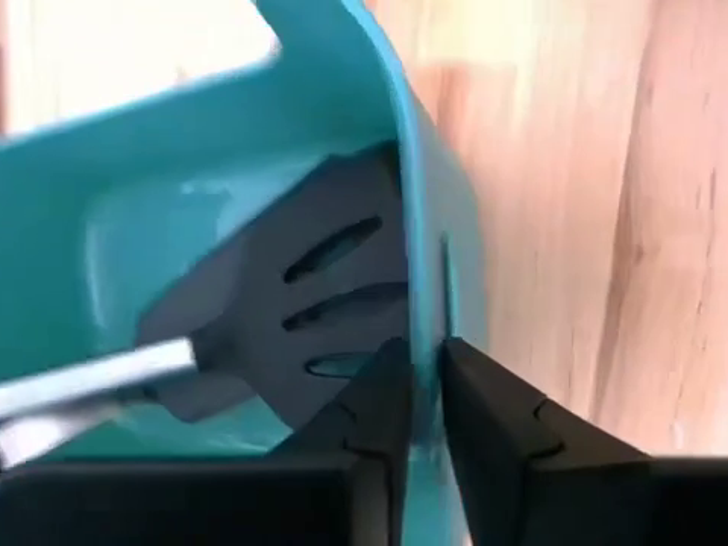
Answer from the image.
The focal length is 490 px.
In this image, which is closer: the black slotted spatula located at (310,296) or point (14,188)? The black slotted spatula located at (310,296).
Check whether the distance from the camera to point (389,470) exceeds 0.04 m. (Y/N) Y.
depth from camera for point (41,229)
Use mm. 263 mm.
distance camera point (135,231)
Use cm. 27.6 cm.
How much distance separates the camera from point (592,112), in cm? 19.4 cm.
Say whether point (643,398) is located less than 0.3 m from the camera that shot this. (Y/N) Y.
